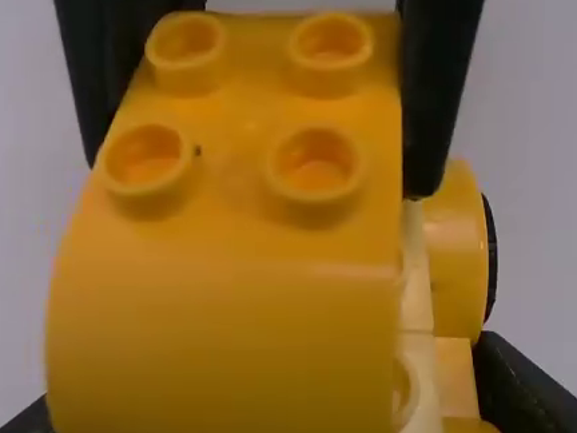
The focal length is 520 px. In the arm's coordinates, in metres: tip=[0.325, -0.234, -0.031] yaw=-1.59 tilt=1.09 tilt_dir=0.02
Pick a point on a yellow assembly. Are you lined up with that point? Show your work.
Yellow assembly: at (218, 345)
Going straight down, the gripper lands at: (300, 365)
Error right in the image ≈ -0.003 m
Error up in the image ≈ -0.013 m, ignoring height (the point only appears above the landing spot because of the viewpoint)
Image right, in the arm's axes = (cos(yaw), sin(yaw)) = (cos(-1.59), sin(-1.59)) = (-0.019, -1.000)
Image up, in the arm's axes = (-sin(yaw), cos(yaw)) = (1.000, -0.019)
Move = error right · image right + error up · image up = -0.003 · (-0.019, -1.000) + (-0.013) · (1.000, -0.019) = (-0.013, 0.003) m
New position = tip + move = (0.325, -0.234) + (-0.013, 0.003) = (0.312, -0.231) m
Length of the move = √((-0.013)² + 0.003²) = 0.013 m
Lined up (within 0.02 m)? 0.013 < 0.02, so yes
